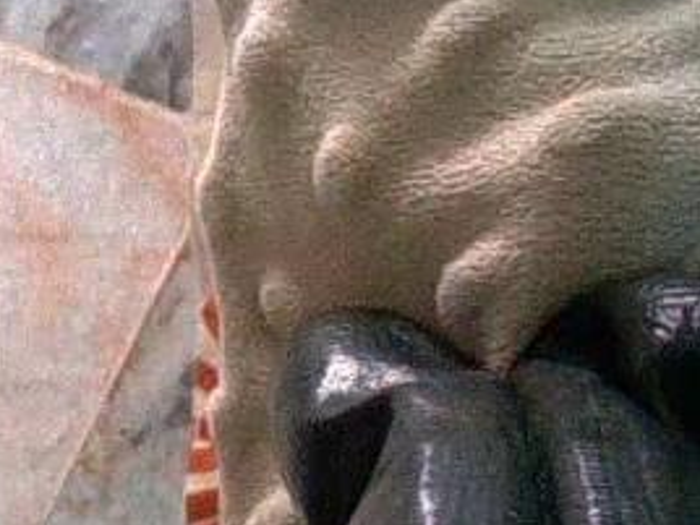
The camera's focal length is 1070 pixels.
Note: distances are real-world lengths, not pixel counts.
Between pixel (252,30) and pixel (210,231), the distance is 0.024 m.
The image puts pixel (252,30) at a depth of 0.125 m.
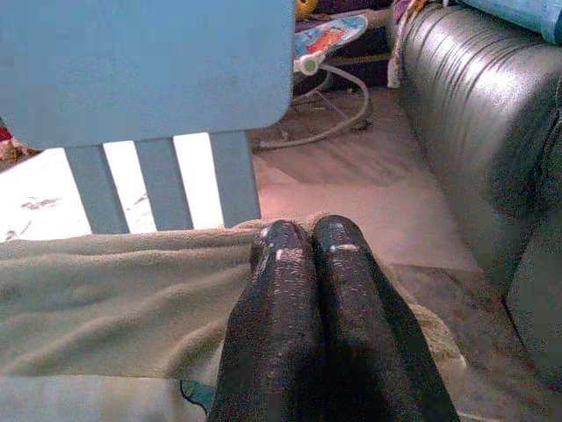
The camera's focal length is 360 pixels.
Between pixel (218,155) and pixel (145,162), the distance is 0.088 m.
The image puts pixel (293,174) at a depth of 1.147 m.
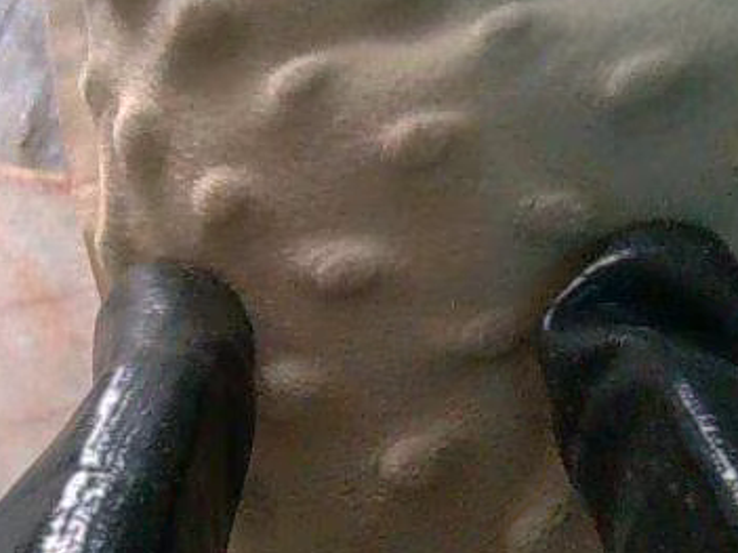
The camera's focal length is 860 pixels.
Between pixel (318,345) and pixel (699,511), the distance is 0.049 m.
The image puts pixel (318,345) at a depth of 0.102 m.
